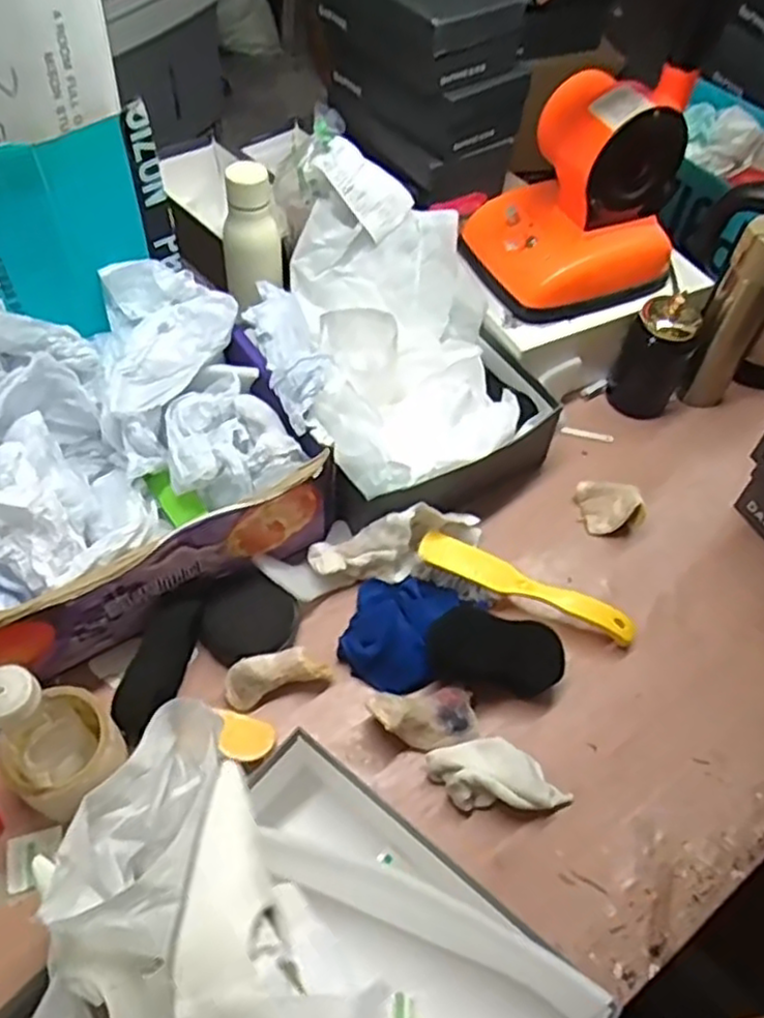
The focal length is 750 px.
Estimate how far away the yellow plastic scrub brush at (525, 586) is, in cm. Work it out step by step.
Edge pixels: (419, 541), (635, 635)
Physical size parallel to the image plane ≈ 23.9 cm
Size in pixels = √((635 − 419)² + (635 − 541)²) = 236 px
Depth = focal length × physical size ÷ size in pixels = 750 × 23.9 ÷ 236 = 76.0 cm
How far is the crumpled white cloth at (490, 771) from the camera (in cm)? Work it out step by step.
Edge pixels: (426, 755), (572, 800)
Physical size parallel to the image plane ≈ 13.3 cm
Size in pixels = √((572 − 426)² + (800 − 755)²) = 153 px
Depth = focal length × physical size ÷ size in pixels = 750 × 13.3 ÷ 153 = 65.2 cm
